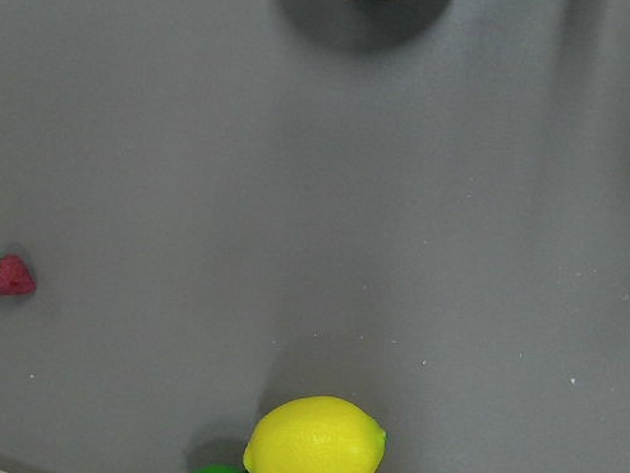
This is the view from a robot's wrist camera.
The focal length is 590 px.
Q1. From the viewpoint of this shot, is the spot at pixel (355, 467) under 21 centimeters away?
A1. No.

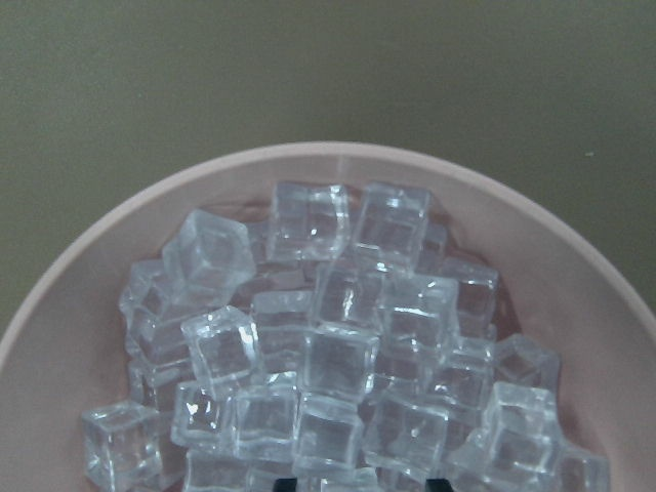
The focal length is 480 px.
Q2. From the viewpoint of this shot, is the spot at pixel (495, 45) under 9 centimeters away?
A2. No.

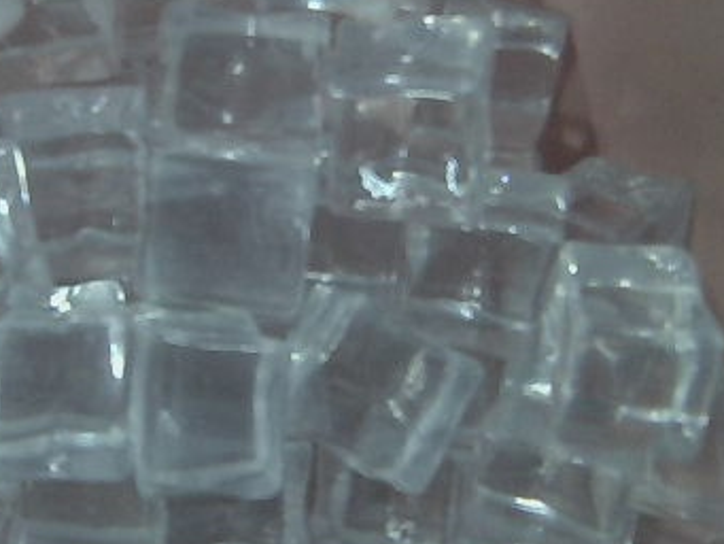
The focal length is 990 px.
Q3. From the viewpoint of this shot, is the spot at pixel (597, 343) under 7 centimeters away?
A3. No.

